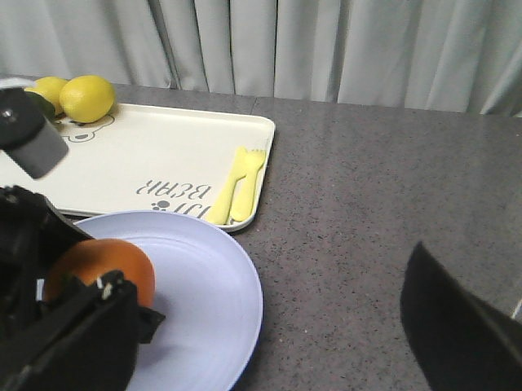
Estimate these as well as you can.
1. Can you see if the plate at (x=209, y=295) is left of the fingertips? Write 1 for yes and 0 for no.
1
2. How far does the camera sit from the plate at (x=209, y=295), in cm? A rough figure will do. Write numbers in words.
Thirty-five centimetres.
